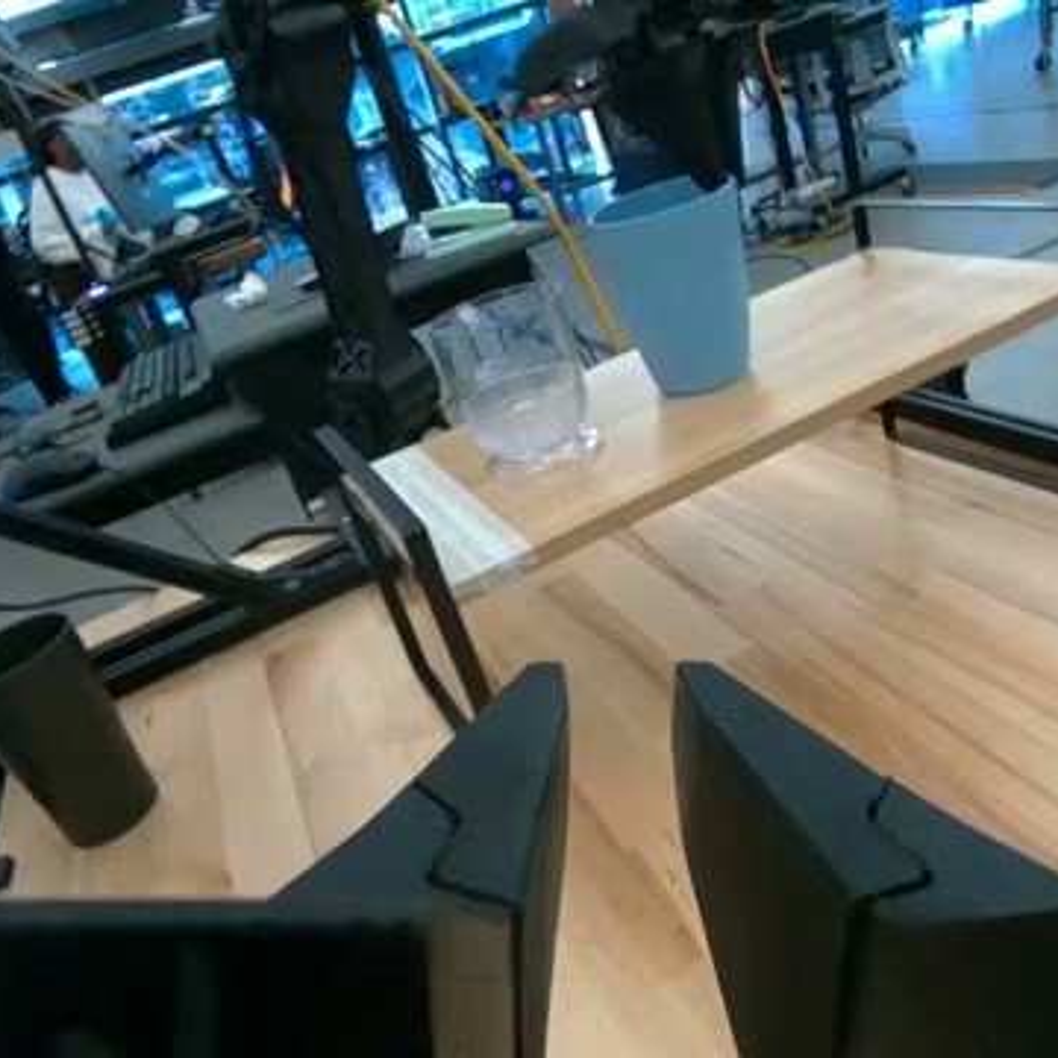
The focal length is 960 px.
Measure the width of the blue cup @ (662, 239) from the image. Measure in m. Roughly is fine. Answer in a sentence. The width across the blue cup @ (662, 239) works out to 0.07 metres.
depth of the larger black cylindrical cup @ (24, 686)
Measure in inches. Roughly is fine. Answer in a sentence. The camera sees the larger black cylindrical cup @ (24, 686) at a depth of 21 inches.
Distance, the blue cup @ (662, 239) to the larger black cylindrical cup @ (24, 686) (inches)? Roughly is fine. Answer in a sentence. The segment joining the blue cup @ (662, 239) and the larger black cylindrical cup @ (24, 686) has a length of 17 inches.
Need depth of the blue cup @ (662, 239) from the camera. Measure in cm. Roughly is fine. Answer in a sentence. The distance between the lens and the blue cup @ (662, 239) is 48 centimetres.
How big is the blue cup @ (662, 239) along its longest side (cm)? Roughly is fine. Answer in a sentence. The estimated length of the blue cup @ (662, 239) is 11 centimetres.
